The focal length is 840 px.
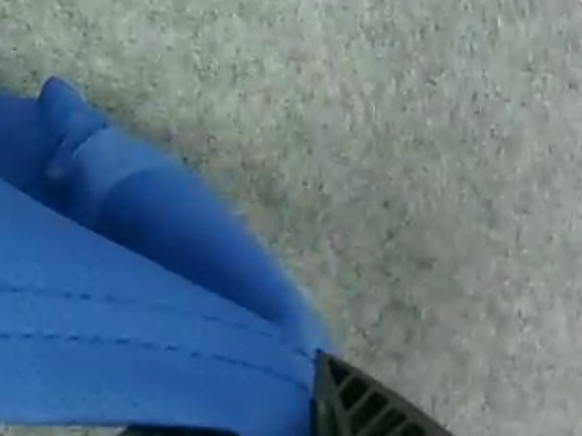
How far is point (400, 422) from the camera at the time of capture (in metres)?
0.114

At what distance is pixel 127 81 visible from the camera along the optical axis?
0.292 m

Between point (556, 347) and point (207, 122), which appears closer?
point (207, 122)

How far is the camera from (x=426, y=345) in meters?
0.350

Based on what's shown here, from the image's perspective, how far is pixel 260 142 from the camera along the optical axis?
314 millimetres

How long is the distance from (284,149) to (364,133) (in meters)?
0.037

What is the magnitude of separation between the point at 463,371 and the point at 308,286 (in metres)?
0.086

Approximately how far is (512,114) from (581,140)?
0.045 m

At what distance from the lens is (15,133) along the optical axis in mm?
249

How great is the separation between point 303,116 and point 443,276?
93 mm

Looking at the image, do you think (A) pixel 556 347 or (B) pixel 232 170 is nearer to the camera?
(B) pixel 232 170

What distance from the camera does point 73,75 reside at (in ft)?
0.933

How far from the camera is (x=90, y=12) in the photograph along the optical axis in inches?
11.28

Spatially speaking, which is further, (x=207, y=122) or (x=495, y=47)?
(x=495, y=47)

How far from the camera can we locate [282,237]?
31.8 centimetres

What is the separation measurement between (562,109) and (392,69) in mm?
96

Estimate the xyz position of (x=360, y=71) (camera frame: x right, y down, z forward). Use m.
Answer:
(0.028, -0.058, 0.334)

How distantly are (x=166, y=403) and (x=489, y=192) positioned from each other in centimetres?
27.8

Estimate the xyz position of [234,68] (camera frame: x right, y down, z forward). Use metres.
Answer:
(-0.020, -0.055, 0.309)

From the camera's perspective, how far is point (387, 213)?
340 millimetres

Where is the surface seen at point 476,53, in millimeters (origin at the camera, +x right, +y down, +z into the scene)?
(80, -72, 361)
